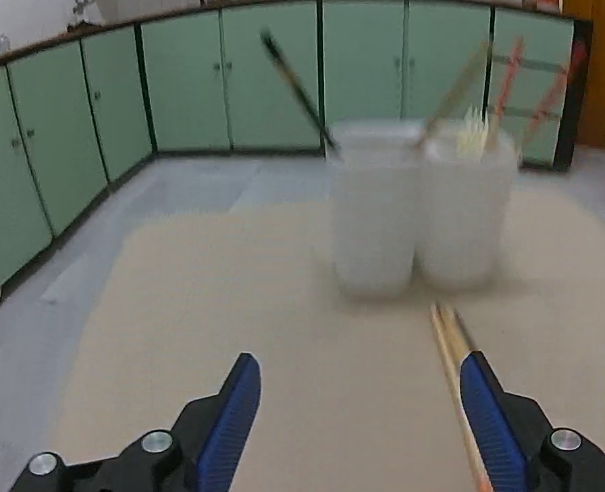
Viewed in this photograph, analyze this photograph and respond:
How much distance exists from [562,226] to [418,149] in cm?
25.1

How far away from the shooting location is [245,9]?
161.9 centimetres

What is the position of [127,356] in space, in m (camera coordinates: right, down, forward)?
(-0.139, 0.084, 0.297)

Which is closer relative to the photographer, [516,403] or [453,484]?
[516,403]

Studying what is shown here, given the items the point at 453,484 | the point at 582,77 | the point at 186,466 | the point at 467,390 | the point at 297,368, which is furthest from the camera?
the point at 582,77

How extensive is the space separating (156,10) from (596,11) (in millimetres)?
2596

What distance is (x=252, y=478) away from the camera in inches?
8.32

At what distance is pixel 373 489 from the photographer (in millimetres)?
199

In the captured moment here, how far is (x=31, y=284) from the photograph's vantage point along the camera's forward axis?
1266 mm

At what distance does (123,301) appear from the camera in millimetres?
355

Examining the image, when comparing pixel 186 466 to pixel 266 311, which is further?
pixel 266 311

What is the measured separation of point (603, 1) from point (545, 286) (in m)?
2.32

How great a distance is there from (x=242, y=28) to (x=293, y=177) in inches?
28.60

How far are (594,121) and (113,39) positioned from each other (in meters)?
2.64

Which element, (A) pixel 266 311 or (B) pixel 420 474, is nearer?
(B) pixel 420 474

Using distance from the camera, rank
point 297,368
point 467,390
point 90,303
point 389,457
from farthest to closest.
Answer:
point 90,303 → point 297,368 → point 389,457 → point 467,390

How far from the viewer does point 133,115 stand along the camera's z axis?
188.0 centimetres

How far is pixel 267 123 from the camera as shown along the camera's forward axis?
190.7cm

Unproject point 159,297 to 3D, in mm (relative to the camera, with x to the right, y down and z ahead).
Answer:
(-129, 45, 355)

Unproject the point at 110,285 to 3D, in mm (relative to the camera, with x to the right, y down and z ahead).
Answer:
(-190, 37, 376)

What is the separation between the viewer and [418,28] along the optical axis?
1.50 m

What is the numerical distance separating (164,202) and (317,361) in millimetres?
1553

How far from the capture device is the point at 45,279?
1.28 m
